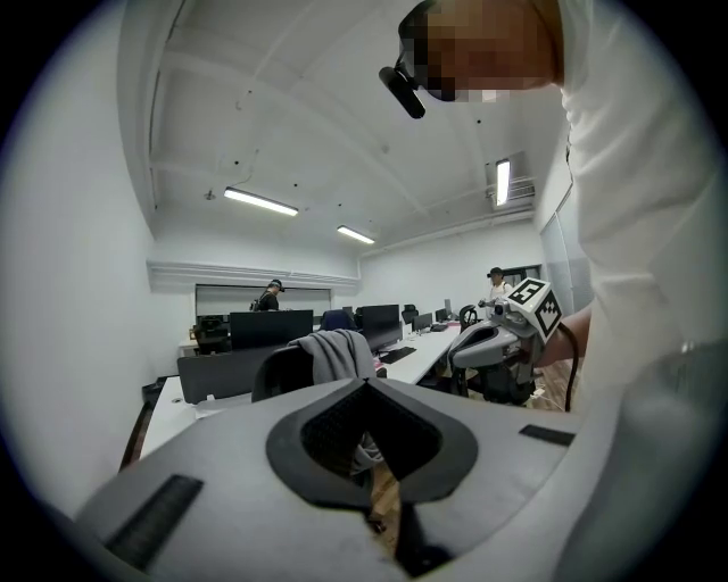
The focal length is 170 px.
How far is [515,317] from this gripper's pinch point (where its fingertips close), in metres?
0.247

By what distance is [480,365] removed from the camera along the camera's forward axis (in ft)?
0.664

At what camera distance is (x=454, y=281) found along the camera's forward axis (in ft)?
13.649

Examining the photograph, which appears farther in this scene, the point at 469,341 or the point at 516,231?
the point at 516,231

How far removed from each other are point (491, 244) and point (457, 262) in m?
0.971

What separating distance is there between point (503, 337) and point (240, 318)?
48.05 inches

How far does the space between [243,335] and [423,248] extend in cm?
466.7

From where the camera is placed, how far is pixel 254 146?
1.758 metres

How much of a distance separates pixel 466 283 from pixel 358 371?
446.7 cm

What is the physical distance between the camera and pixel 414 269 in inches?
187.92

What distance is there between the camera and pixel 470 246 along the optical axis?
392.7 cm

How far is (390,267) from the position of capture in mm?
5190

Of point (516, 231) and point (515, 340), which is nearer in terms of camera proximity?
point (515, 340)

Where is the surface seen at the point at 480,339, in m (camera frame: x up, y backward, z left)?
(-0.081, -0.252, -0.194)

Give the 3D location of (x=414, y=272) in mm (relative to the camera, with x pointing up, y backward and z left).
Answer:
(541, -4772, -1413)

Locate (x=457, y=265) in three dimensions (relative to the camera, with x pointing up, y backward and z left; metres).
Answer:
(0.670, -4.117, -2.408)

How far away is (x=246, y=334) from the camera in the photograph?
3.134ft

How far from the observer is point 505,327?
22.0 cm

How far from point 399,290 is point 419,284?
607mm

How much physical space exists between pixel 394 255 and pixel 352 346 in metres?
4.967

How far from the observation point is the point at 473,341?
0.818 ft

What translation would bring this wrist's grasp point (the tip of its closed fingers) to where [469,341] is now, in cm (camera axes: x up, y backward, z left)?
(-2.8, -13.6, -16.0)
